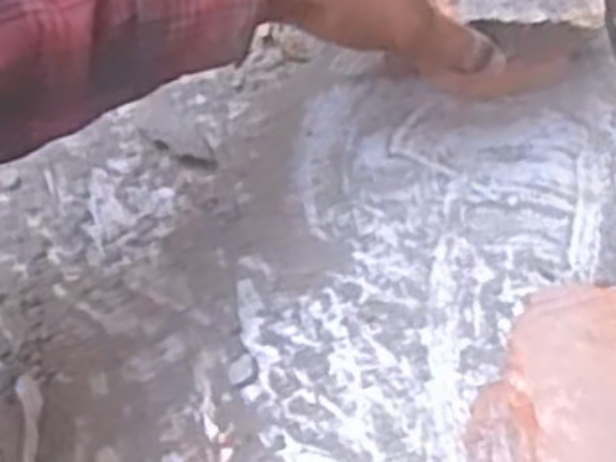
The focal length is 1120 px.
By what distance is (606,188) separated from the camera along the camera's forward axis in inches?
23.64

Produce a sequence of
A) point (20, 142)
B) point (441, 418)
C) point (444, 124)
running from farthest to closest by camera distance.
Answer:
point (444, 124) → point (441, 418) → point (20, 142)

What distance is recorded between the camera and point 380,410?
0.571 m

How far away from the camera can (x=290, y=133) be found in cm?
63.1

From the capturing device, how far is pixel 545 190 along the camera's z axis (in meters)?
0.604

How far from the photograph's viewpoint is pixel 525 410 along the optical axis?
475 mm

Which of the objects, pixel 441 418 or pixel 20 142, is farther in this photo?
pixel 441 418

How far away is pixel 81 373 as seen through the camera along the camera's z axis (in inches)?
23.49

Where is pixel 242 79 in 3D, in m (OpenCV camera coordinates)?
(-0.035, -0.084, 0.639)

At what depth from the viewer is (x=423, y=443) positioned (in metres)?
0.562

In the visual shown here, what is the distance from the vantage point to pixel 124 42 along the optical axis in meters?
0.451

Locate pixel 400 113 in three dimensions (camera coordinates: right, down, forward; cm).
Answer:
(5.2, -6.5, 62.8)

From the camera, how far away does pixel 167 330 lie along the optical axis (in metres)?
0.599

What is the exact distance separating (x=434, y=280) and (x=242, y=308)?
0.102 m

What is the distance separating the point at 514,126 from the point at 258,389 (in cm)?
20.1

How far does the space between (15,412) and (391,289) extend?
0.660ft

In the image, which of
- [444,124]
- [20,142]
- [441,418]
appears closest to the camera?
[20,142]

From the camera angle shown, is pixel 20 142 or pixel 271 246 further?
pixel 271 246

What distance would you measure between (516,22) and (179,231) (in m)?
0.214

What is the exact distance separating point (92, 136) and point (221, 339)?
0.449 feet

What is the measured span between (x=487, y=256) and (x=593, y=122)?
10.0 centimetres

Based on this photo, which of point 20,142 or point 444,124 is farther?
point 444,124

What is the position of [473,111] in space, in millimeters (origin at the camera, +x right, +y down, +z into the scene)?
(92, -67, 623)
